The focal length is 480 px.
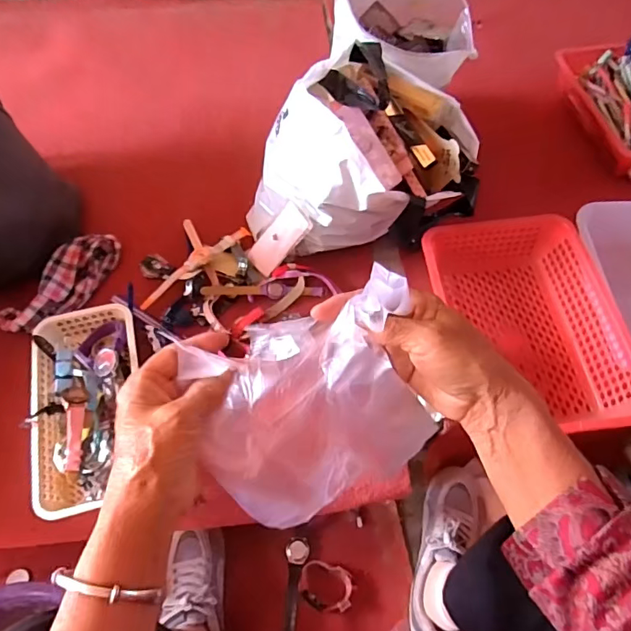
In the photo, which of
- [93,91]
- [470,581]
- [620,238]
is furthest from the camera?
[93,91]

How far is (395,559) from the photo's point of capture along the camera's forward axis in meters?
0.72

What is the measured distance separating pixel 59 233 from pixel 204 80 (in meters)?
0.52

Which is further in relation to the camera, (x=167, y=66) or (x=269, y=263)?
(x=167, y=66)

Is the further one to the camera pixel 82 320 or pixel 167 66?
pixel 167 66

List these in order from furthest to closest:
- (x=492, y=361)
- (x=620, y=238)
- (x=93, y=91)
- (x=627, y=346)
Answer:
(x=93, y=91)
(x=620, y=238)
(x=627, y=346)
(x=492, y=361)

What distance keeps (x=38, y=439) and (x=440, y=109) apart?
0.68 meters

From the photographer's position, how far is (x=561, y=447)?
0.979ft

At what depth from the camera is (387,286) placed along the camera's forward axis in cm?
29.4

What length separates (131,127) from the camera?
0.96 meters

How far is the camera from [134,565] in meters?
0.28

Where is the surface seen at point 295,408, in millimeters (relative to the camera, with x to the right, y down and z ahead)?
(-14, 65, 333)

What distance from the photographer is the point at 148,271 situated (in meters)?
0.75

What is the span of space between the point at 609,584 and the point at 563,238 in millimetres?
567

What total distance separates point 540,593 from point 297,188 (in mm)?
543

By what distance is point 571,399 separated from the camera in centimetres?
66.7

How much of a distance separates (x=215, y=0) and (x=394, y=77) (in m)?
0.84

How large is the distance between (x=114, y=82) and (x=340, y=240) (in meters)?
0.70

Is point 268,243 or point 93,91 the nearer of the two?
point 268,243

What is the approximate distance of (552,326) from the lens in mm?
718

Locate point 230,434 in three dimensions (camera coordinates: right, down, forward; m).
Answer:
(-0.057, 0.080, 0.322)

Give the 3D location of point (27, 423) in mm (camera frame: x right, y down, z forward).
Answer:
(-349, 131, 585)

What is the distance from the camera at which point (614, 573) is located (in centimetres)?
27.2
